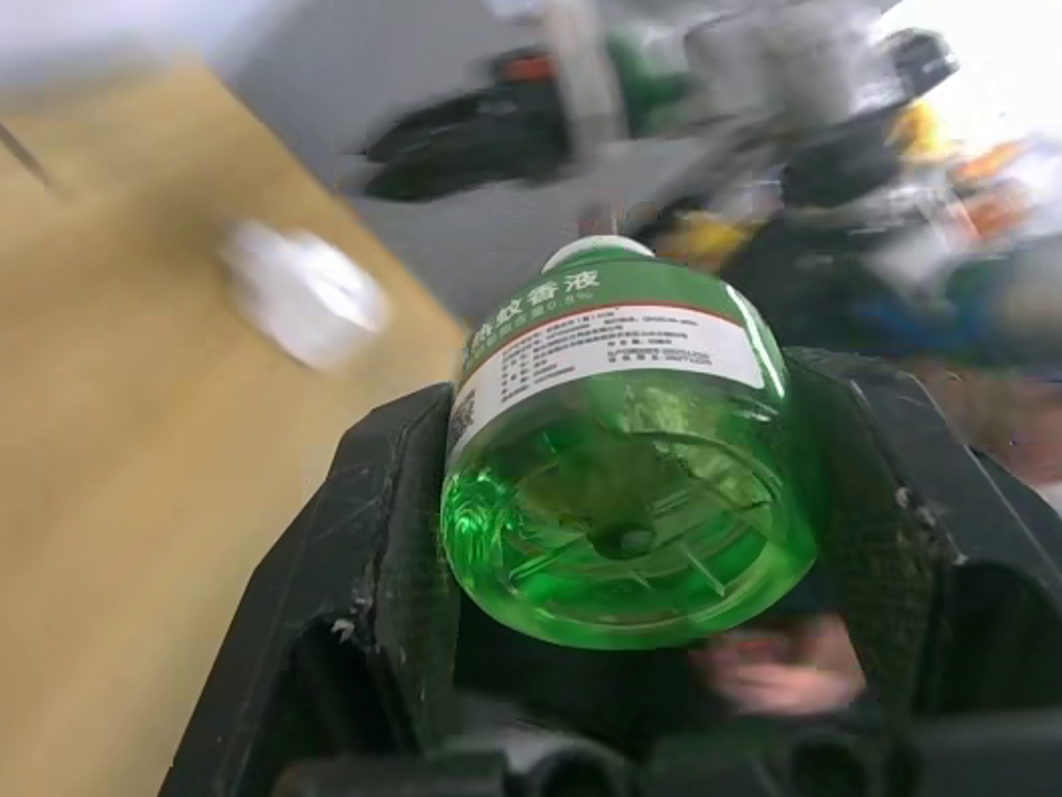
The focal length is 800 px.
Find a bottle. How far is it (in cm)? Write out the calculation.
Position in the image: (620, 471)
Opposite edges: (447, 443), (799, 443)
Apparent size = 799 - 447 = 352 px
Real size ≈ 3.7 cm
Distance = focal length · real size / apparent size = 800 · 3.7 / 352 = 8.4 cm
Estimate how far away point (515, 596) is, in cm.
9.4
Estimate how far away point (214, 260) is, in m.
0.433
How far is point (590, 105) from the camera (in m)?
0.370
